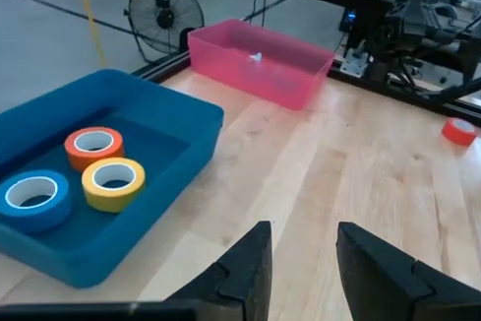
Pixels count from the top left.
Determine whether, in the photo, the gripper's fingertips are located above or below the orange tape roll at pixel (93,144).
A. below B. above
A. below
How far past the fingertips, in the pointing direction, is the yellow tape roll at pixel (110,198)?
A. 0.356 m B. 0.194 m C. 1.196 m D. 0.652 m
B. 0.194 m
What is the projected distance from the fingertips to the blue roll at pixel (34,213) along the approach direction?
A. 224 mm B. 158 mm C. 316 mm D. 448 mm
B. 158 mm
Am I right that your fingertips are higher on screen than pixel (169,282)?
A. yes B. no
A. yes
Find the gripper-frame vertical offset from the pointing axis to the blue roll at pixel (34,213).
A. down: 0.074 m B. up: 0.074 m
A. down: 0.074 m
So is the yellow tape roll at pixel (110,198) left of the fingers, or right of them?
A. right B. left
B. left
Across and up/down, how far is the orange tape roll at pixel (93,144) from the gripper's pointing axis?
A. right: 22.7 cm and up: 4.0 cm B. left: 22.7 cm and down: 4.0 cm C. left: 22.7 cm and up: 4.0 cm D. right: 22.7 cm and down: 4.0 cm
B. left: 22.7 cm and down: 4.0 cm
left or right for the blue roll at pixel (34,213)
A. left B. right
A. left
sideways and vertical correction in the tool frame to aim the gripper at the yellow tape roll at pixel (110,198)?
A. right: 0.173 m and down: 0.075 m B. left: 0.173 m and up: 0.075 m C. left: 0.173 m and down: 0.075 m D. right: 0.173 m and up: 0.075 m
C. left: 0.173 m and down: 0.075 m
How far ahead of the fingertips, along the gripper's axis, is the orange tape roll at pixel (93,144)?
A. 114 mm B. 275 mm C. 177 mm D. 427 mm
B. 275 mm
